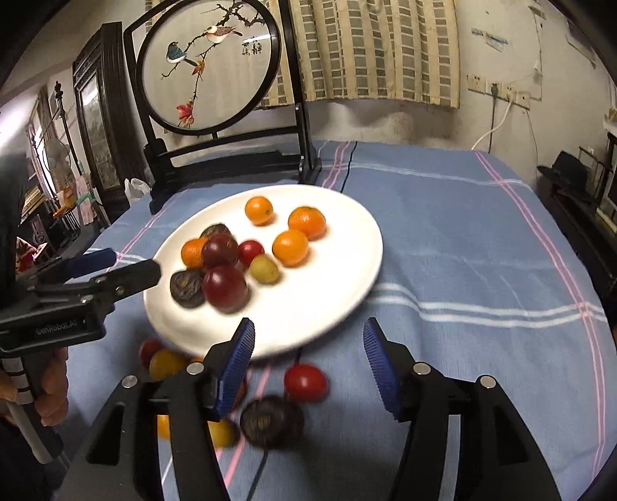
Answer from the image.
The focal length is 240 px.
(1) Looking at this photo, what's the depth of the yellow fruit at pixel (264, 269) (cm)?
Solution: 21.9cm
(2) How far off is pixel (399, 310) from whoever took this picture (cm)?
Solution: 18.6cm
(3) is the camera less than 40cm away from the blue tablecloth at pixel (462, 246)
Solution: Yes
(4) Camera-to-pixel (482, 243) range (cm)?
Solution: 24.0cm
